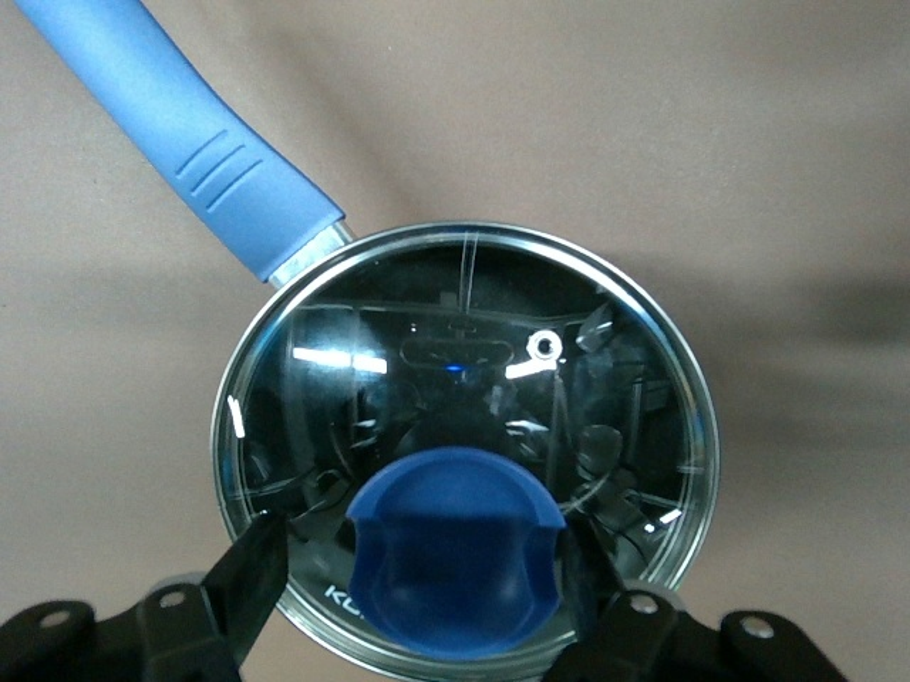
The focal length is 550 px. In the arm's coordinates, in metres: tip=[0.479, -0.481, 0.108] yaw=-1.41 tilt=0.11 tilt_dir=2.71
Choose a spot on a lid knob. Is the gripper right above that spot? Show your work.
Lid knob: at (455, 547)
Spot straight below the gripper: (424, 555)
Error right in the image ≈ 0.012 m
Error up in the image ≈ 0.015 m
Image right, in the arm's axes = (cos(yaw), sin(yaw)) = (cos(-1.41), sin(-1.41)) = (0.160, -0.987)
Image up, in the arm's axes = (-sin(yaw), cos(yaw)) = (0.987, 0.160)
Move = error right × image right + error up × image up = 0.012 × (0.160, -0.987) + 0.015 × (0.987, 0.160) = (0.017, -0.009) m
Goal = tip + move = (0.479, -0.481) + (0.017, -0.009) = (0.496, -0.490) m
Length of the move = √(0.017² + (-0.009)²) = 0.019 m
Lined up (within 0.02 m)? 0.019 < 0.02, so yes
